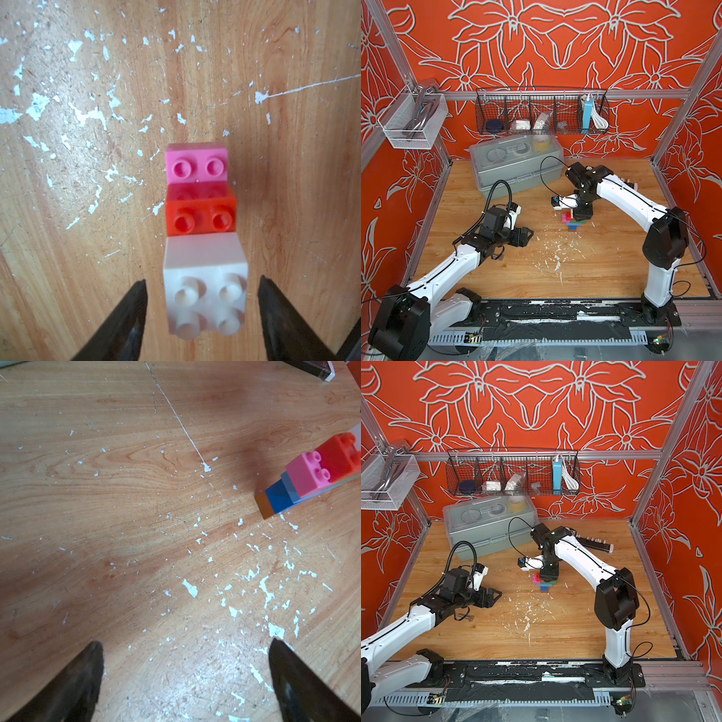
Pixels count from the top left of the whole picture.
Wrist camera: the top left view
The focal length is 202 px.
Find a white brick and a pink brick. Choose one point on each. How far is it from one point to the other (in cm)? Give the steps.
White brick: pixel (205, 281), depth ≈ 7.6 cm
Pink brick: pixel (197, 163), depth ≈ 10.2 cm
Gap in the image plane ≈ 4.3 cm
Depth gap = 10.2 − 7.6 = 2.6 cm
Distance = √(gap in the image plane² + depth gap²) = √(4.3² + 2.6²) = 5.0 cm
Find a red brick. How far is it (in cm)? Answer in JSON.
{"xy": [202, 215], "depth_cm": 9.0}
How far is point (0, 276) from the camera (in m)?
0.222
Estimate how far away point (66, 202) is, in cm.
20.3
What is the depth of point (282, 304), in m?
0.076
